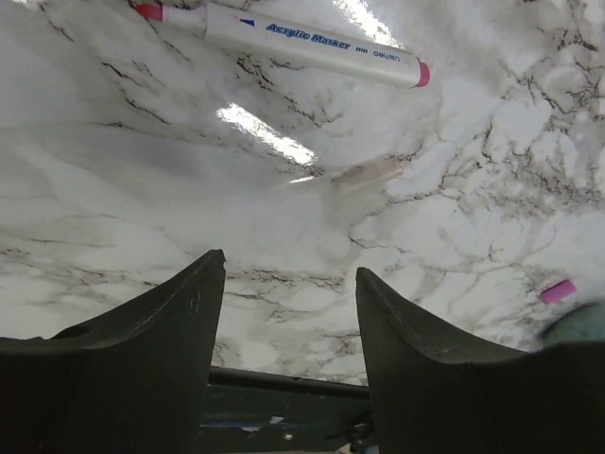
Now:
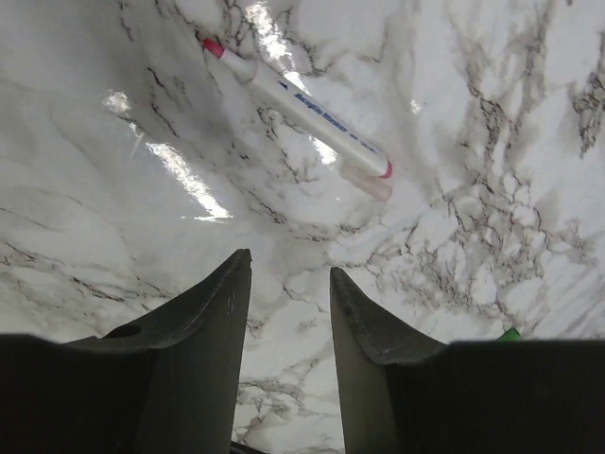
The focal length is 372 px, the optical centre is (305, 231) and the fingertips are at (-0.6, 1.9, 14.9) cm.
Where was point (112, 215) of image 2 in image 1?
[148, 219]
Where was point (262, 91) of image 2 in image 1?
[223, 39]
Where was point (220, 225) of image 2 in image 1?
[255, 197]
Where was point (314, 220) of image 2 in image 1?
[356, 161]
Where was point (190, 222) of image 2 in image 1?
[223, 203]
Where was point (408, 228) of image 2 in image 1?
[481, 134]
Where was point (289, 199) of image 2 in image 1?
[317, 147]
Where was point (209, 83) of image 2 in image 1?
[171, 53]
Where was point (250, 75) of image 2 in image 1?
[201, 25]
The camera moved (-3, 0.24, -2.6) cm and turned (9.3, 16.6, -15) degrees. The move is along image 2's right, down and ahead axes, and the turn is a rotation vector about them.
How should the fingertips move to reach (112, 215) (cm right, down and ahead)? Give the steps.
Same point in image 1: (148, 219)
Lens distortion: small
With the camera's turn undone = (148, 219) rotated by (-9.3, -16.6, 15) degrees = (2, 219)
Disparity in x = 2 - 112 = -110 px
Pixels from centre = 2 - 305 = -303 px
Depth = (focal length × move right - pixels from centre × move ahead) / disparity = (372 × (-3) - (-303) × (-2.6)) / (-110) = (-1116 - 787.8) / (-110) = -1903.8 / (-110) = 17.3 cm
Right of the camera = (x - centre x) × depth / focal length = (112 - 305) × 17.3 / 372 = -9.0 cm
Down from the camera = (y - centre y) × depth / focal length = (215 - 231) × 17.3 / 372 = -0.7 cm
From the fingertips = (right, down, depth) - fingertips = (-9.0, -0.7, 17.3) - (-0.6, 1.9, 14.9) = (-8.4, -2.6, 2.4) cm
If I closed now, would that point be between the fingertips? no
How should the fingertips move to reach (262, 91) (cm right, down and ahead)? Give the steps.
Same point in image 1: (223, 39)
Lens distortion: small
With the camera's turn undone = (223, 39) rotated by (-9.3, -16.6, 15) degrees = (159, 68)
Disparity in x = 159 - 262 = -103 px
Pixels from centre = 159 - 305 = -146 px
Depth = (focal length × move right - pixels from centre × move ahead) / disparity = (372 × (-3) - (-146) × (-2.6)) / (-103) = (-1116 - 379.6) / (-103) = -1495.6 / (-103) = 14.5 cm
Right of the camera = (x - centre x) × depth / focal length = (262 - 305) × 14.5 / 372 = -1.7 cm
Down from the camera = (y - centre y) × depth / focal length = (91 - 231) × 14.5 / 372 = -5.5 cm
From the fingertips = (right, down, depth) - fingertips = (-1.7, -5.5, 14.5) - (-0.6, 1.9, 14.9) = (-1.1, -7.4, -0.4) cm
If I closed now, would that point be between the fingertips? no
